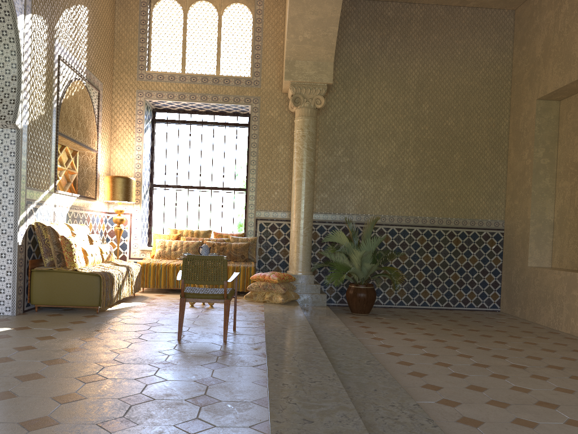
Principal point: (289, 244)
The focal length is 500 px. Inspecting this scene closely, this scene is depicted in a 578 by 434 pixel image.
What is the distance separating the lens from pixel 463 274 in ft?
45.6

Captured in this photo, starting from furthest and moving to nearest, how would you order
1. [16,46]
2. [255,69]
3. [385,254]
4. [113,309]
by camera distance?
[255,69]
[385,254]
[113,309]
[16,46]

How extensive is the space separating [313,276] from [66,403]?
871 centimetres

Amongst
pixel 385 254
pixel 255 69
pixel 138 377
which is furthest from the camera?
pixel 255 69

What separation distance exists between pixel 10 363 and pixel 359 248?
826cm

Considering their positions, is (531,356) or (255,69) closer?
(531,356)

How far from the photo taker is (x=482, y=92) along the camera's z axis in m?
13.8

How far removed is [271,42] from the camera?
13430 mm

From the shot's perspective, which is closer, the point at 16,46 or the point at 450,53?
the point at 16,46

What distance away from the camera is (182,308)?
720 cm

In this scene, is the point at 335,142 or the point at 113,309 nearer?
the point at 113,309

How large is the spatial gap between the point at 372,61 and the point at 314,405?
444 inches

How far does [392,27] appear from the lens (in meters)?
13.6

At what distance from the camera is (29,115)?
8.63m

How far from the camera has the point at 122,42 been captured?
43.4 ft

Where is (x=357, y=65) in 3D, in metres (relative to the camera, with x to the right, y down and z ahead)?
(1.85, -4.88, 13.59)

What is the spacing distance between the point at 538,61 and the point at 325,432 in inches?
475

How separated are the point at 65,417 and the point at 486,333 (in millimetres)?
8910

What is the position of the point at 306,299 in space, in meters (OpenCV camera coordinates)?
(0.44, 1.34, 12.36)

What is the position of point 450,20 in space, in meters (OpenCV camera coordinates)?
(4.43, -6.14, 13.70)

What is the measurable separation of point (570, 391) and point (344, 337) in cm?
344

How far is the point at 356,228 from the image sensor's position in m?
13.7

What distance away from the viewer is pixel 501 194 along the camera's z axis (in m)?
13.9
